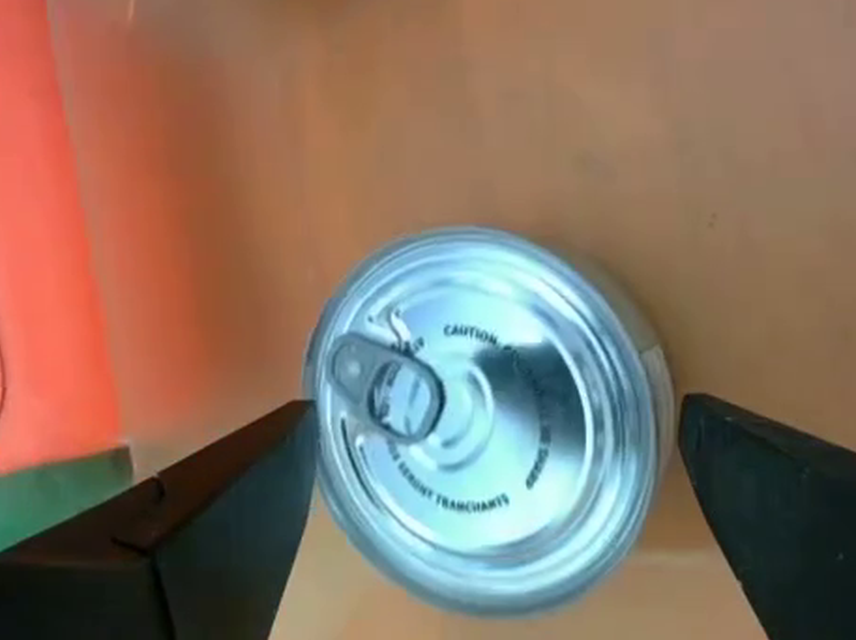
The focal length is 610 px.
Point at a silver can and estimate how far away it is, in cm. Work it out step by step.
Location: (474, 371)
Edge pixels: (401, 582), (563, 259)
Size in pixels = sqrt((563 - 401)^2 + (582 - 259)^2) = 361 px
True size ≈ 7.2 cm
Depth = focal length * true size / size in pixels = 610 * 7.2 / 361 = 12.2 cm
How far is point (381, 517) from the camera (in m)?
0.123
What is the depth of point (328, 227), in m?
0.188
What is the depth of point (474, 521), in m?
0.115
